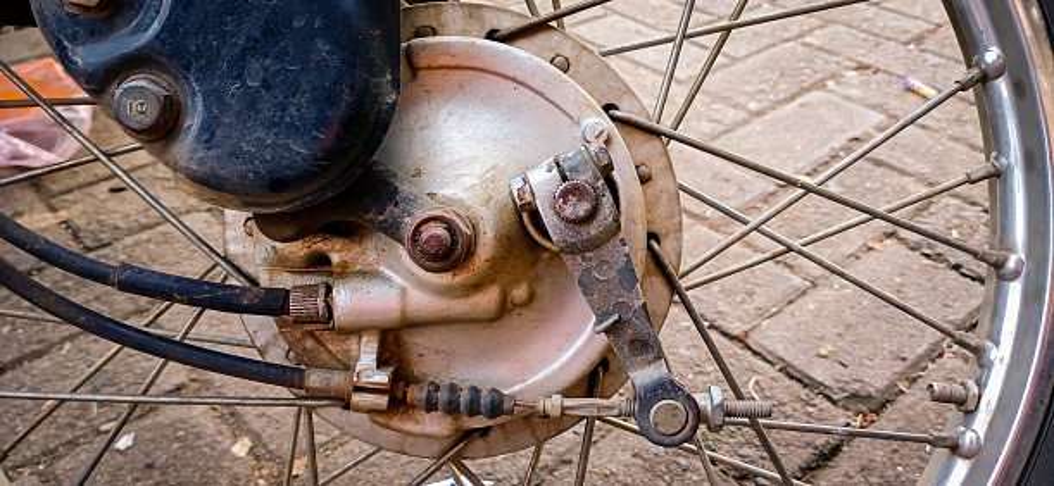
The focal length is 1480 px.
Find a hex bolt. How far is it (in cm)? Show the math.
Position in the image: (144, 107)
Edges: (118, 87), (169, 128)
Size in the image = sqrt((169 - 118)^2 + (128 - 87)^2) = 65 px
True size ≈ 2.1 cm
Depth = focal length * true size / size in the image = 1480 * 2.1 / 65 = 47.8 cm
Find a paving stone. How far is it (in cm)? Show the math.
Position in the image: (868, 326)
Edges: (778, 362), (975, 283)
Size in the image = sqrt((975 - 778)^2 + (362 - 283)^2) = 212 px
True size ≈ 11.8 cm
Depth = focal length * true size / size in the image = 1480 * 11.8 / 212 = 82.4 cm
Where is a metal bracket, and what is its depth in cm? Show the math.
Position in the image: (608, 281)
Edges: (552, 157), (680, 443)
Size in the image = sqrt((680 - 552)^2 + (443 - 157)^2) = 313 px
True size ≈ 10.5 cm
Depth = focal length * true size / size in the image = 1480 * 10.5 / 313 = 49.6 cm
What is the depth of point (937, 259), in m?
0.885
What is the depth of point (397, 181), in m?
0.510
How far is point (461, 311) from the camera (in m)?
0.525
